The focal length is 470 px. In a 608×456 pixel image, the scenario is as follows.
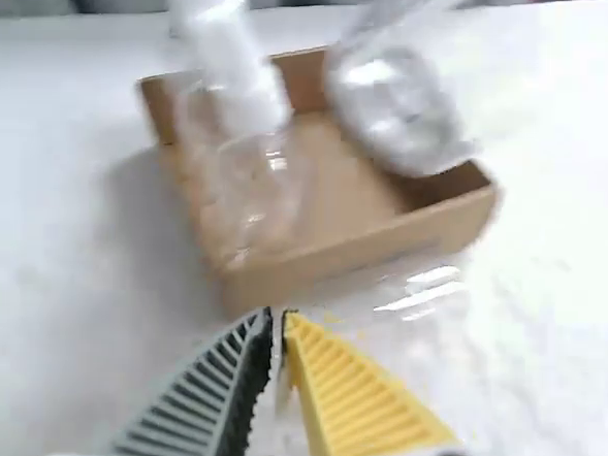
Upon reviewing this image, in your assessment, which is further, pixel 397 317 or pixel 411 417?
pixel 397 317

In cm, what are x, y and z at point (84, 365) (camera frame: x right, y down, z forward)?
(-10.3, 6.4, 22.1)

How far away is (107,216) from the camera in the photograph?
274 millimetres

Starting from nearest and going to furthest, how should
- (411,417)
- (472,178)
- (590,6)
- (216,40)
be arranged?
(411,417) → (216,40) → (472,178) → (590,6)

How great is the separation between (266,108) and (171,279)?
107 mm

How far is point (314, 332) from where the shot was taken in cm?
11.8

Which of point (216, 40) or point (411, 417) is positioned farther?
point (216, 40)

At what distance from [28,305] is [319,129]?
211mm

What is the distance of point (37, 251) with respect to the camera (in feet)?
0.850

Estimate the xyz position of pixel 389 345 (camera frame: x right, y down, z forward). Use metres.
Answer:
(0.042, 0.057, 0.228)

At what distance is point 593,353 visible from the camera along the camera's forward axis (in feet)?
0.740

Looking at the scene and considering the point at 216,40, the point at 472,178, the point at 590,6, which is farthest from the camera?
the point at 590,6

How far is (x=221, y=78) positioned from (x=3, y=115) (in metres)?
0.229

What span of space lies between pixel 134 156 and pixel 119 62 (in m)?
0.114

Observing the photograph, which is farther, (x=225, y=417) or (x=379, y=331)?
(x=379, y=331)

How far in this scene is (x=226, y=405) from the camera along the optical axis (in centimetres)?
9.1

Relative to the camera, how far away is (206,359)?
0.340 feet

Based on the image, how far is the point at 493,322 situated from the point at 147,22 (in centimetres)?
37.3

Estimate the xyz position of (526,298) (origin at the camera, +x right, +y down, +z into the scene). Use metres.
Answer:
(0.117, 0.037, 0.243)

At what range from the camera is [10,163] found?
0.301 m

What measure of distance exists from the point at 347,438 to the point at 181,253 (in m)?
0.191

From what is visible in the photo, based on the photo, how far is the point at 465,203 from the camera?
0.754 feet

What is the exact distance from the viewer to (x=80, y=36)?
0.395m
